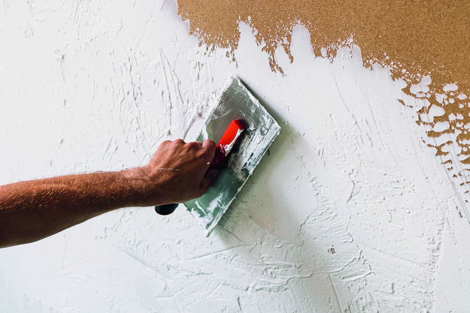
The breadth of the plastering trowel seen at column 234, row 162 is about 109 millimetres.
The estimated depth of the plastering trowel seen at column 234, row 162 from the camera is 772 millimetres.
Physically, the red trowel handle seen at column 217, row 159 is about 197 millimetres in length.
